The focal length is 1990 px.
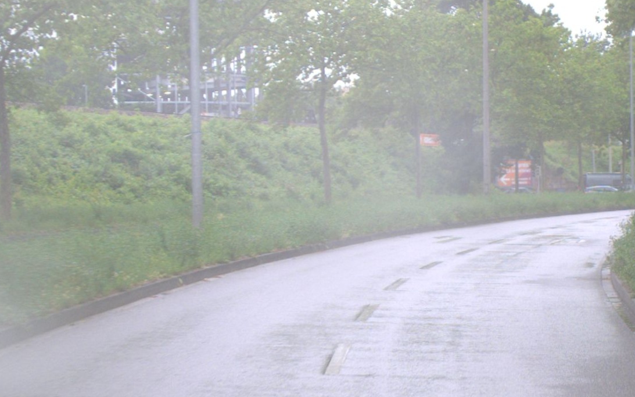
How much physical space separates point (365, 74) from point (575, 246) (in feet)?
119

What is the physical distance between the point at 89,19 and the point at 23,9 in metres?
7.65

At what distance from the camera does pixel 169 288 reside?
25763 millimetres

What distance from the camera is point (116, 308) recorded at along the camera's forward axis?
22489mm

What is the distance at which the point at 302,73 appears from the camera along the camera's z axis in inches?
3039

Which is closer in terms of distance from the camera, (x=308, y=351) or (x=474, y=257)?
(x=308, y=351)

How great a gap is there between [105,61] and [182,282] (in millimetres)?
37962

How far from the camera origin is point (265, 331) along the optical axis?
64.0 ft

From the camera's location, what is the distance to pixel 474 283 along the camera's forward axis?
139ft

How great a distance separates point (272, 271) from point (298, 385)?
16.3 meters

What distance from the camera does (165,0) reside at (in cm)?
5258

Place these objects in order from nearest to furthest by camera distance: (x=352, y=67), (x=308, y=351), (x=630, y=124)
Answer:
(x=308, y=351), (x=630, y=124), (x=352, y=67)

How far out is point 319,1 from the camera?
221 ft

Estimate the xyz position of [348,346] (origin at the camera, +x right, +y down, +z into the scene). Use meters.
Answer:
(0.28, 1.35, 18.25)

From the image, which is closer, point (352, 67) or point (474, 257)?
point (474, 257)

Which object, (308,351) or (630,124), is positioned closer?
(308,351)

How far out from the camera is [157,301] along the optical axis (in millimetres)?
23822

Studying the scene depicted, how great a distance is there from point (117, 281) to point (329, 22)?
4459cm

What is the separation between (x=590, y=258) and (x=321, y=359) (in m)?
25.6

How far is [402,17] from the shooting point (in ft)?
262

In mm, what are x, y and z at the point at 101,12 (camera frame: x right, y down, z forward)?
(-5976, -5097, 55155)

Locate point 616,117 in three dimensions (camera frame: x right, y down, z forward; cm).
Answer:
(629, -169, 4187)

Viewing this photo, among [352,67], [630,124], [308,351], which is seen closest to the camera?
[308,351]
